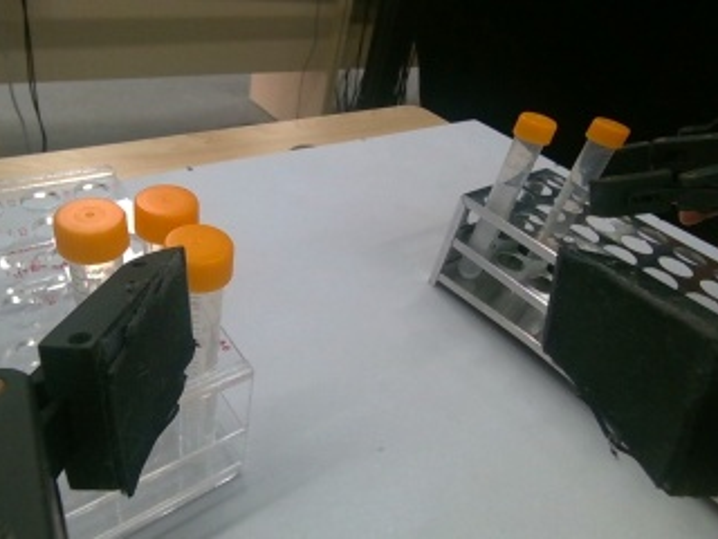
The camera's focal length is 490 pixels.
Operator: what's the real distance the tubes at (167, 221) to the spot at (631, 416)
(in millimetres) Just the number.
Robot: 131
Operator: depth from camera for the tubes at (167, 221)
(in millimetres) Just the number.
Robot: 150
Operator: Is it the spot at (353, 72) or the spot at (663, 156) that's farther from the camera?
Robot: spot at (353, 72)
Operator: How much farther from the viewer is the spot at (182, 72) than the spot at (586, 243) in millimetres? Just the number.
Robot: 1219
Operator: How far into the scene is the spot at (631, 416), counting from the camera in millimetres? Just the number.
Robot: 80
